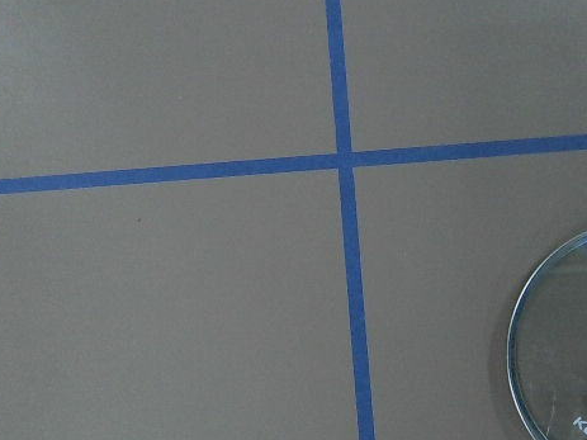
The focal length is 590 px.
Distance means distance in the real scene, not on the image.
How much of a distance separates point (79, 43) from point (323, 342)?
267 mm

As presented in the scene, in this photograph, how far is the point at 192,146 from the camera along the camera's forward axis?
1.321 feet

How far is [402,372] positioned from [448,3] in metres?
0.250

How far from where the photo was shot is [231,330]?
391 millimetres

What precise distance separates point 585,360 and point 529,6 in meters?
0.237

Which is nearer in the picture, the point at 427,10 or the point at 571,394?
the point at 571,394

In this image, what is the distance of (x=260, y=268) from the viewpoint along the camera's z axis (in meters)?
0.395

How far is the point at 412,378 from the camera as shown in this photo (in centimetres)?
38.8

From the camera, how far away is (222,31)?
1.343 feet

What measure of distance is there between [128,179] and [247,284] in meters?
0.109

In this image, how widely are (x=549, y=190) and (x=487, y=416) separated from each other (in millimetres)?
154

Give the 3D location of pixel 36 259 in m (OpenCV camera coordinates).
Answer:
(-0.177, 0.027, 0.396)

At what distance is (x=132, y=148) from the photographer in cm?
40.3

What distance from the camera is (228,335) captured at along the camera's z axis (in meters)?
0.391

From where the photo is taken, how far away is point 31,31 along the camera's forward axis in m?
0.411

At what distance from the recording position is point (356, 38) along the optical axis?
1.338 feet

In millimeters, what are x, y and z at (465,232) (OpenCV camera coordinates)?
(114, 9, 396)

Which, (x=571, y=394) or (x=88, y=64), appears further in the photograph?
(x=88, y=64)

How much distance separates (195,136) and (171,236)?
71mm

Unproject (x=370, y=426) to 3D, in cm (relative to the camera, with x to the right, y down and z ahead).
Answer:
(5.1, 13.6, 38.5)
